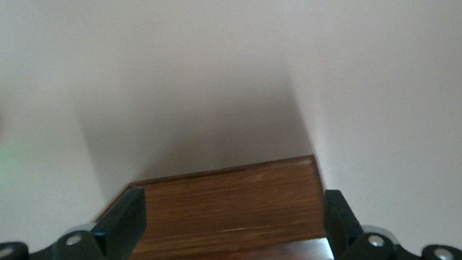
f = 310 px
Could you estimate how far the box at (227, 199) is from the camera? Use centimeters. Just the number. 44.1
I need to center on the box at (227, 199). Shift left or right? left
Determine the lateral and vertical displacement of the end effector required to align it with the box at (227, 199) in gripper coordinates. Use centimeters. left 2.9 / down 12.1
